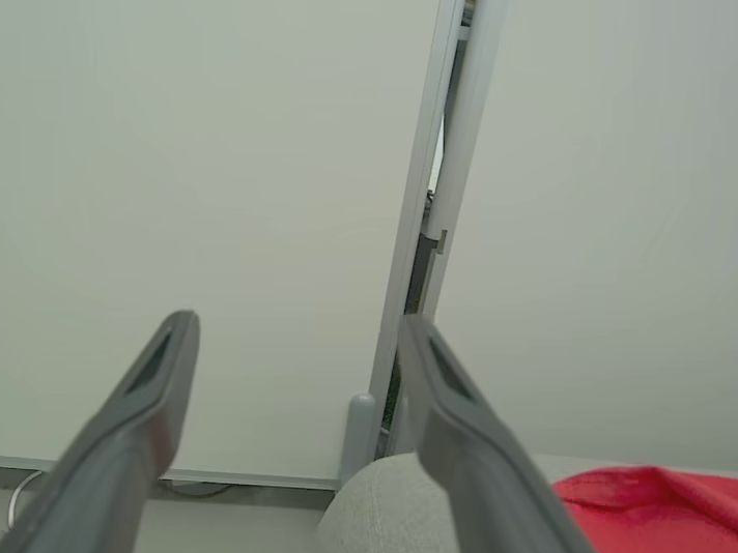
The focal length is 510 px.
Where along the depth axis is point (x=321, y=401), counting from the camera? Tell me briefly.
Depth: 74.2 centimetres.

How far off is point (x=606, y=231) from whoever took this picture? Tell me briefly.
Close to 72.6 centimetres.

Figure out whether point (x=131, y=474) or point (x=223, y=518) is nearer the camera. Answer in a sentence.
Point (x=131, y=474) is closer.

How far from point (x=68, y=514) is point (x=488, y=272)? Answer in a sentence.
That's roughly 69.1 centimetres.

Which sits in front relative to the camera, point (x=216, y=374) or point (x=68, y=514)? Answer in a sentence.
It's point (x=68, y=514).

